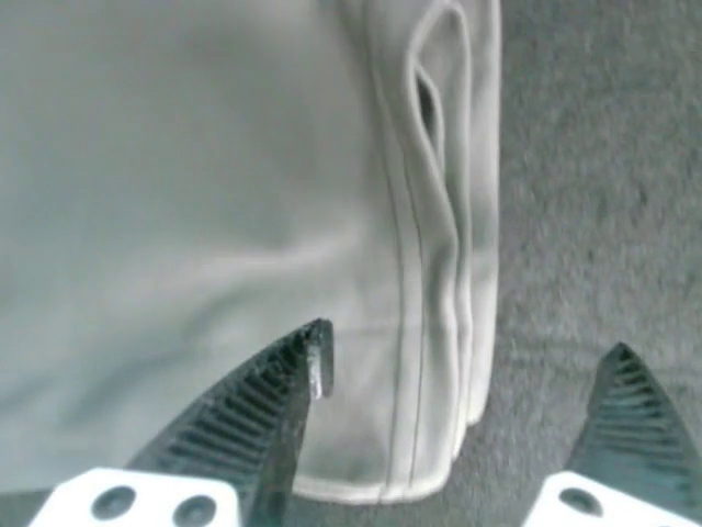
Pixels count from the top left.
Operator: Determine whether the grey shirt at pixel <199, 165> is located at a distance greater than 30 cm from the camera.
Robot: no
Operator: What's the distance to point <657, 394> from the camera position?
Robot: 9.0 cm
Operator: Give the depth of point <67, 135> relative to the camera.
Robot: 13.6 cm
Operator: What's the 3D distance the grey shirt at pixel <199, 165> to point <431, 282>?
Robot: 7.3 cm
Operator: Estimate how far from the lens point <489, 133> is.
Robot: 13.8 cm
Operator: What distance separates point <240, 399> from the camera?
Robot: 8.9 cm
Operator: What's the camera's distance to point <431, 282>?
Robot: 14.2 cm
